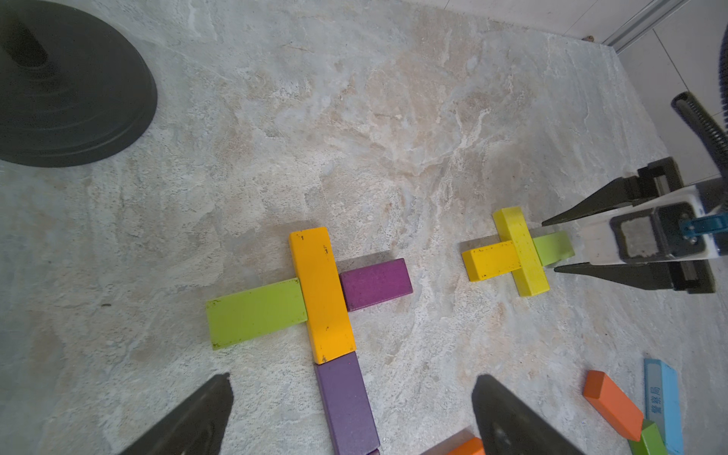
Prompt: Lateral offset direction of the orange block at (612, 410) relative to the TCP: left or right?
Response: right

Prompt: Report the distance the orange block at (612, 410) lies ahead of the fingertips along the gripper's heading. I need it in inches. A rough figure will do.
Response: 3

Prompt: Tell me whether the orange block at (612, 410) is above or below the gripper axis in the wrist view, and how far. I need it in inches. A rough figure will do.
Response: 6 down

